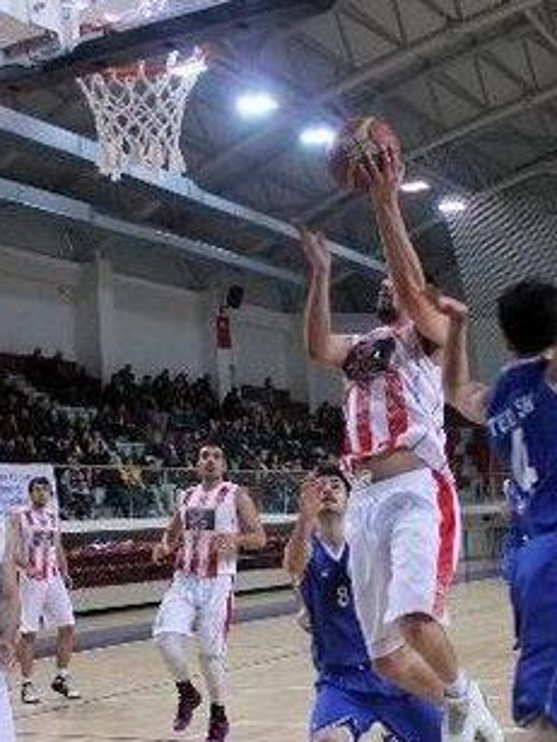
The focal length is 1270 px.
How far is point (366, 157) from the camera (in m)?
3.959
